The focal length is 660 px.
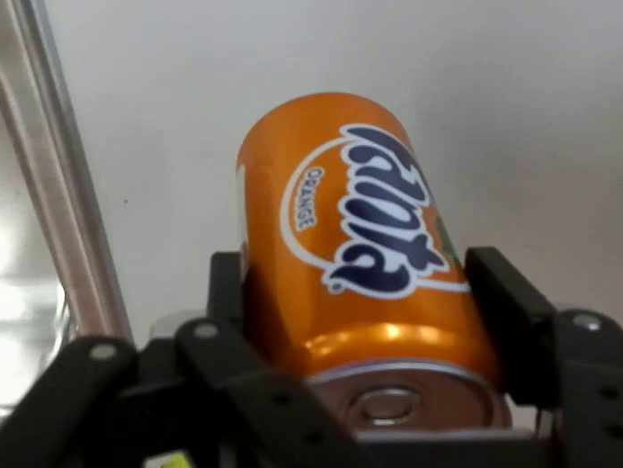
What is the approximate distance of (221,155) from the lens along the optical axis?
0.35m

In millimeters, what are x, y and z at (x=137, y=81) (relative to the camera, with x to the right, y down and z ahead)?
(-86, -76, 316)

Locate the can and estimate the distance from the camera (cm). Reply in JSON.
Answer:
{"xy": [353, 206], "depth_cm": 15.5}

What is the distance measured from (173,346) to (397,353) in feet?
0.14

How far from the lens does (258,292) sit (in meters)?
0.15

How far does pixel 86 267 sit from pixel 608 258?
0.32 metres

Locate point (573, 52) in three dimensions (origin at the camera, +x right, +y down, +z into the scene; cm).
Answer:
(12.6, -8.8, 33.3)

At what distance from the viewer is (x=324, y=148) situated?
172 millimetres

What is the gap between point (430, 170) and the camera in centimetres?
36.9

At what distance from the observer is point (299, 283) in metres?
0.14

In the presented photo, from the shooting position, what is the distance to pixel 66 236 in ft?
1.21

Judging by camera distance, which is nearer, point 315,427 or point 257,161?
point 315,427

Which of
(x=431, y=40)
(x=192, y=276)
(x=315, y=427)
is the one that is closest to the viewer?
(x=315, y=427)

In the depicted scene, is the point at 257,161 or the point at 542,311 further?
the point at 257,161

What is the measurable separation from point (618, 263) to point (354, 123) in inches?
11.90

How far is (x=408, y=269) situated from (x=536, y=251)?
29.3 centimetres

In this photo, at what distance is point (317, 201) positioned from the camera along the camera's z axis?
15.8 centimetres

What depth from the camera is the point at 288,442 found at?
8.5 centimetres
